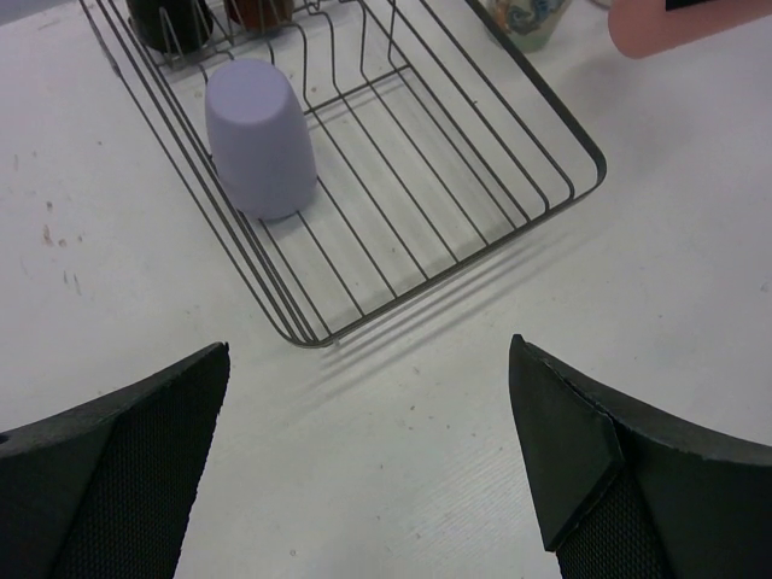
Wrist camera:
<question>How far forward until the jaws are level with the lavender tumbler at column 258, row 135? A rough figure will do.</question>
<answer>Around 0.19 m.</answer>
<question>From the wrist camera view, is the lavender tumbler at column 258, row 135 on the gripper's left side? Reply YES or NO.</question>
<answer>YES.</answer>
